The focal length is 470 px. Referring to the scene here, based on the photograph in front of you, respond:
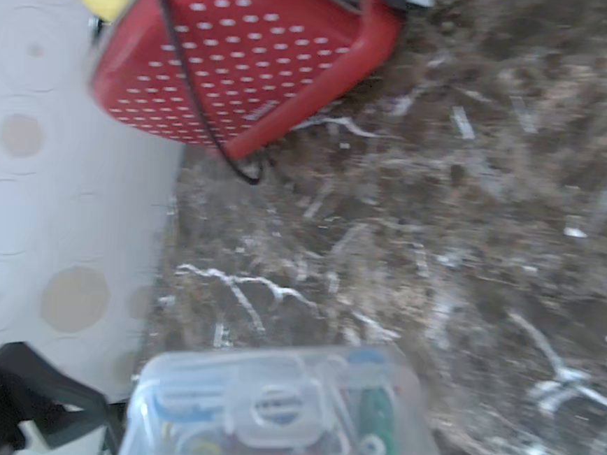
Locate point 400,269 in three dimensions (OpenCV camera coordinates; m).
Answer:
(0.074, 0.030, 0.367)

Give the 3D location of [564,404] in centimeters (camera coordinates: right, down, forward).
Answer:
(14.4, 9.1, 27.0)

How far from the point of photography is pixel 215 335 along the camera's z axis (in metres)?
0.567

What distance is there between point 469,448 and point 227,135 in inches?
13.74

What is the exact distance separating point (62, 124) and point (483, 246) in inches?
23.70

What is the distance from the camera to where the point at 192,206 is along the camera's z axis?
2.148 ft

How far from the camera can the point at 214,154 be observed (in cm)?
62.8

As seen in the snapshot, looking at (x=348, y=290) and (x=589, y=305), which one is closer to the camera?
(x=589, y=305)

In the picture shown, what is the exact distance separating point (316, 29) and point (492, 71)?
12.9 cm

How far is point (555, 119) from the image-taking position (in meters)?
0.291

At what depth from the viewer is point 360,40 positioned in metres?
0.374

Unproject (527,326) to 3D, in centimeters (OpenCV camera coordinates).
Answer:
(13.4, 5.5, 29.0)

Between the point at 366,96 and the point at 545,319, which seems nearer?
the point at 545,319

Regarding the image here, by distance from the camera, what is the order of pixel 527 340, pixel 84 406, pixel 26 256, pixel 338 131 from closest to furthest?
pixel 84 406, pixel 527 340, pixel 338 131, pixel 26 256

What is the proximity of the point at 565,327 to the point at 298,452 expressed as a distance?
0.257 m

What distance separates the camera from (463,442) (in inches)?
12.30

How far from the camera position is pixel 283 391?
0.075 metres

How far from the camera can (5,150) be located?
0.626 metres

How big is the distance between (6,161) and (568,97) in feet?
2.190

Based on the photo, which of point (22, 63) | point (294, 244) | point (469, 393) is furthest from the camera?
point (22, 63)

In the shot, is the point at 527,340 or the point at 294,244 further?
the point at 294,244

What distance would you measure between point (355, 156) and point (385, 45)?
90 millimetres

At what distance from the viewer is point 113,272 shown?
0.759 m
